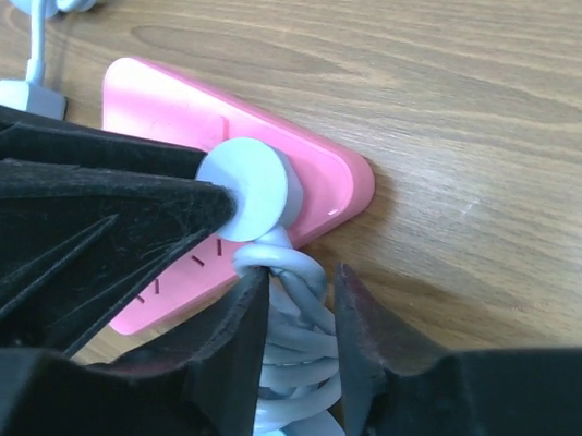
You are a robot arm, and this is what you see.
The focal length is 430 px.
For alignment with the plug at (24,96), the direction of travel is left.
Projected onto the approach axis, the distance from the fingertips to the plug at (24,96) comes to 0.16m.
